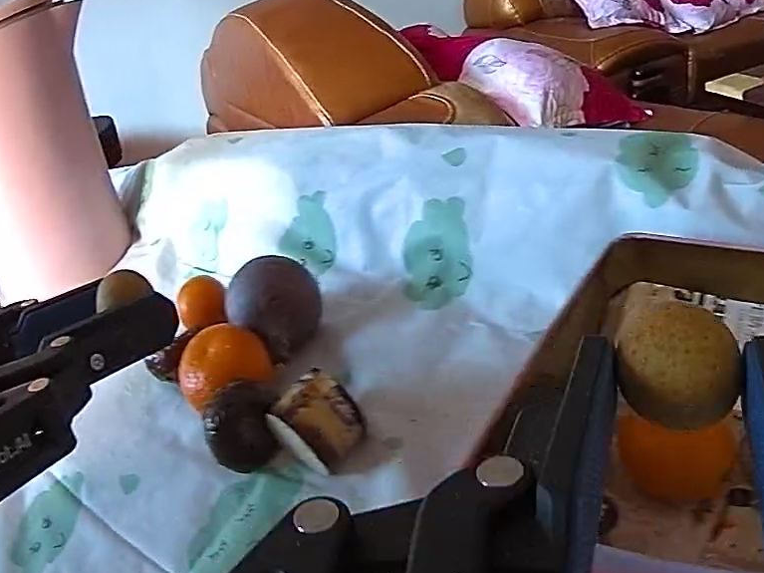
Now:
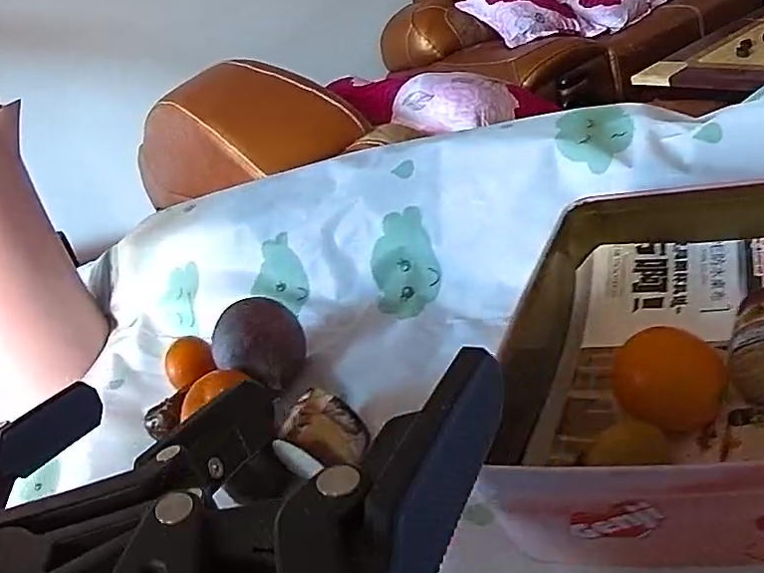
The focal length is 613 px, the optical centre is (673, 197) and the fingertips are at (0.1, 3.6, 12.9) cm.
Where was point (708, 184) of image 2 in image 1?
[762, 247]
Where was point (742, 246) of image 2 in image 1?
out of view
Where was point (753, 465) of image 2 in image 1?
[740, 564]
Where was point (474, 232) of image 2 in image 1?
[514, 238]
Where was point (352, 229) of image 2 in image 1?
[390, 205]
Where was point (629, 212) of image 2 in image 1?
[675, 255]
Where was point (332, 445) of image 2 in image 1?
[326, 433]
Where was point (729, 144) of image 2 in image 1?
out of view
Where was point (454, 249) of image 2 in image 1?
[490, 250]
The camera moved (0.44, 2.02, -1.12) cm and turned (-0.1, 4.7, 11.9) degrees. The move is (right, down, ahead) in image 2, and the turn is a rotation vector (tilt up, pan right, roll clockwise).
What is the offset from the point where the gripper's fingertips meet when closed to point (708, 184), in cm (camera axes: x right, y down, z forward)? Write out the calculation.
In image 1: (762, 247)
Lens distortion: small
With the camera's turn undone = (762, 247) rotated by (0.1, -4.7, -11.9) degrees = (720, 231)
Shift in y = 231 - 184 = 47 px
Pixels from centre = 231 - 197 = 34 px
Depth = (focal length * move down - pixels from centre * move ahead) / shift = (613 * 2.02 - 34 * (-1.12)) / 47 = (1238.26 - (-38.08)) / 47 = 1276.34 / 47 = 27.2 cm
Right of the camera = (x - centre x) * depth / focal length = (708 - 673) * 27.2 / 613 = 1.6 cm
Down from the camera = (y - centre y) * depth / focal length = (184 - 197) * 27.2 / 613 = -0.6 cm
Offset = (right, down, depth) - fingertips = (1.6, -0.6, 27.2) - (0.1, 3.6, 12.9) = (1.5, -4.2, 14.3) cm
If I closed now, would that point be between the fingertips? no
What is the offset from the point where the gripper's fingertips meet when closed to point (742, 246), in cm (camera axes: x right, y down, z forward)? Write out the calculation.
In image 1: out of view, so can't triangulate
Estimated depth: about 28.3 cm
Right of the camera = (x - centre x) * depth / focal length = (742 - 673) * 28.3 / 613 = 3.2 cm
Down from the camera = (y - centre y) * depth / focal length = (246 - 197) * 28.3 / 613 = 2.3 cm
Offset = (right, down, depth) - fingertips = (3.2, 2.3, 28.3) - (0.1, 3.6, 12.9) = (3.1, -1.3, 15.4) cm
If I closed now, would that point be between the fingertips? no
